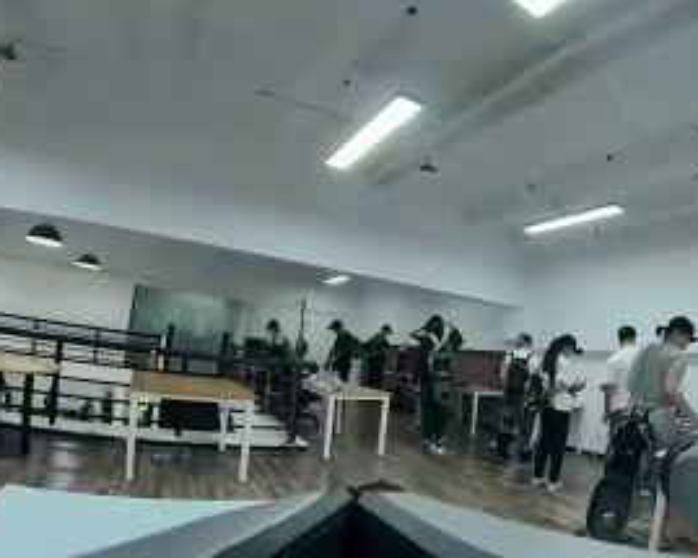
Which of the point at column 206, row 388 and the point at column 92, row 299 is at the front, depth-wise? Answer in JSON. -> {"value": "point at column 206, row 388"}
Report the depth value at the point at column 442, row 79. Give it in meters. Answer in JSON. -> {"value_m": 3.21}
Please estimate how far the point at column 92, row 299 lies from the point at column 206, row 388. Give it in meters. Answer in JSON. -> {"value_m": 4.03}
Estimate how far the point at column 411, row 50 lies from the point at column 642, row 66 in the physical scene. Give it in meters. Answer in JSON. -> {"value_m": 1.84}
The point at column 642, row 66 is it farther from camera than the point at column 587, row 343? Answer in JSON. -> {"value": false}
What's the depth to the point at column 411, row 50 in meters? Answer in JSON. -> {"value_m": 2.97}
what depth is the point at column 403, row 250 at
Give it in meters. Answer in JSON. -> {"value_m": 5.17}
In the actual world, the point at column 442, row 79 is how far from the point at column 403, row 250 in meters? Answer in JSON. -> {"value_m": 2.40}
